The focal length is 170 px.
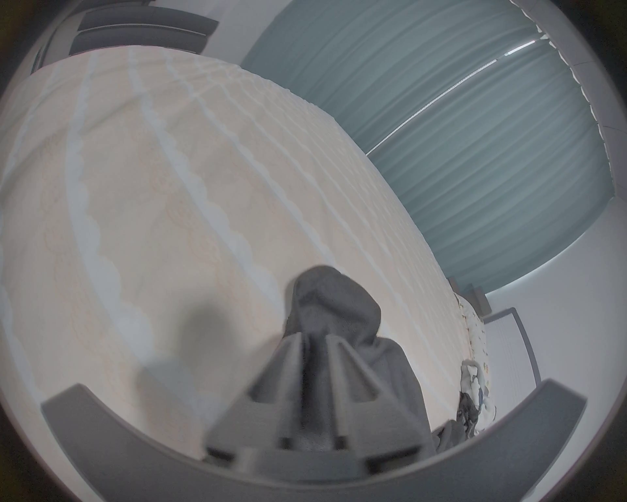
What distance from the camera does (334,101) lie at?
1049 millimetres

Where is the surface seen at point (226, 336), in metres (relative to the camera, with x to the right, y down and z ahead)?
(-0.046, 0.046, 0.079)

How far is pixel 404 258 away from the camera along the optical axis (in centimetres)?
37.3

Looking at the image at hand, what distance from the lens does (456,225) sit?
43.04 inches

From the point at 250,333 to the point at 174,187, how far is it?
10.7 cm

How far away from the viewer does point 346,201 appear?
0.28 metres

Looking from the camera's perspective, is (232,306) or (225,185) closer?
(232,306)

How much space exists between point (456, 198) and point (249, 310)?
4.966 feet

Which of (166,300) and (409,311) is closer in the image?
(166,300)

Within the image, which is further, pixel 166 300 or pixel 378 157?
pixel 378 157

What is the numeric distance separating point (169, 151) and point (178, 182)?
0.04 m

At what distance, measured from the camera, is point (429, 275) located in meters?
0.55

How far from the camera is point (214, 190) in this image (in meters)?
0.11

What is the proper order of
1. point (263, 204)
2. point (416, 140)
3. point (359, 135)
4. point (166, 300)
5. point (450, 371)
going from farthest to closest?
point (359, 135)
point (416, 140)
point (450, 371)
point (263, 204)
point (166, 300)

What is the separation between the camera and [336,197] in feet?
0.84

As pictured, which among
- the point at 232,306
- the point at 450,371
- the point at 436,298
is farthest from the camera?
the point at 436,298

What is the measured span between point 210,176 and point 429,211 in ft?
4.80

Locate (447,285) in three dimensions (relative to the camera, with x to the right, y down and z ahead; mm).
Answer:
(868, 224, 897)

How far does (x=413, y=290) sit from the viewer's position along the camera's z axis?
32.4cm

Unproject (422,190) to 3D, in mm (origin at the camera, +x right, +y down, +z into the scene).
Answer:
(837, -463, 1108)

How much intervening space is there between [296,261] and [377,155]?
52.73 inches

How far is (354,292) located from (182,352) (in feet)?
0.39

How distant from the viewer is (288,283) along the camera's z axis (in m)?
0.12
